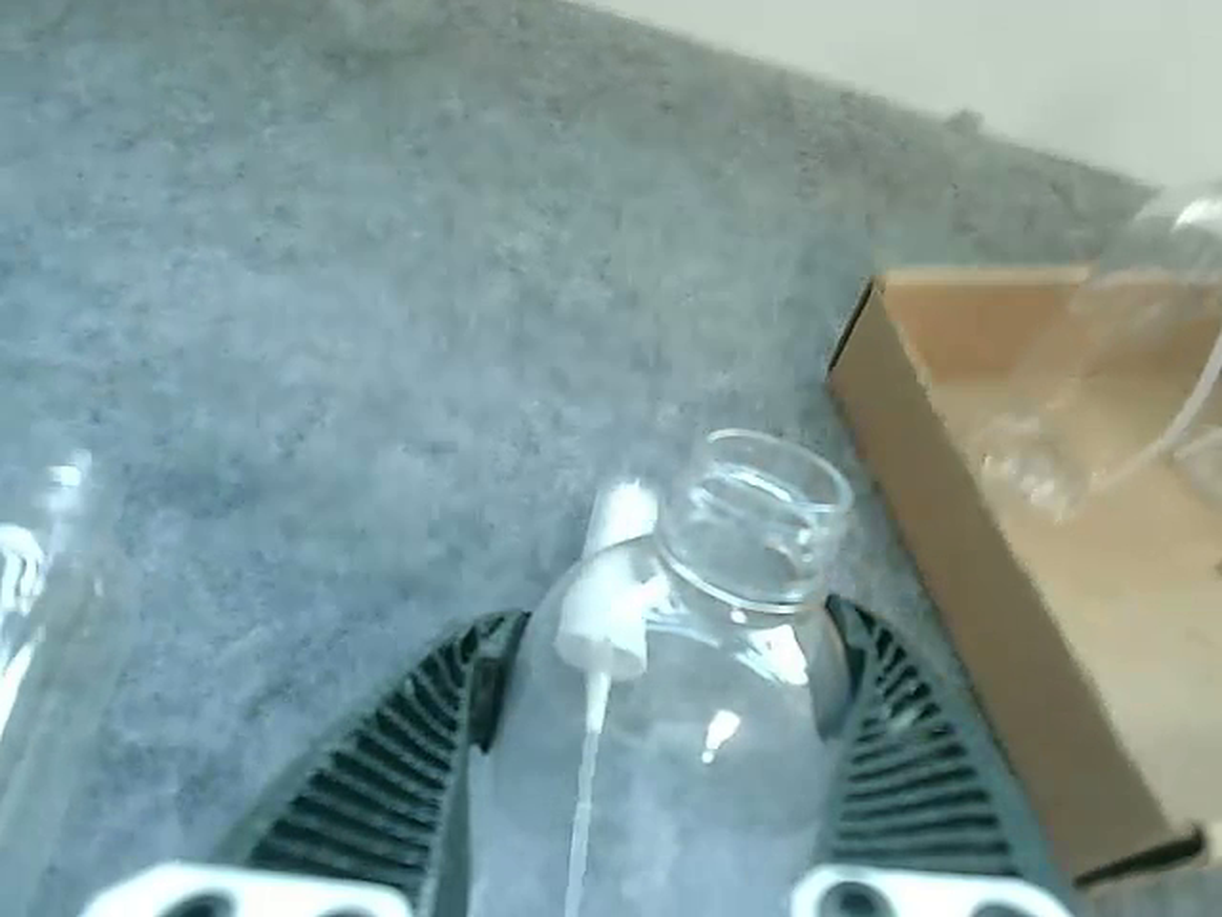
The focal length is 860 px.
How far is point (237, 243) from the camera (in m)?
0.261
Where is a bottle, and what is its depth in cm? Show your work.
Location: (676, 698)
Endpoints: (519, 649), (835, 723)
Span in pixels = sqrt((835 - 519)^2 + (723 - 649)^2) = 325 px
True span: about 4.0 cm
Distance from the camera = focal length * true span / span in pixels = 860 * 4.0 / 325 = 10.6 cm
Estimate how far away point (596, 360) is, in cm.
25.3
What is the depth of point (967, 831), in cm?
8.3
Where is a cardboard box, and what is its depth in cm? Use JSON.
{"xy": [1117, 621], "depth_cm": 22.0}
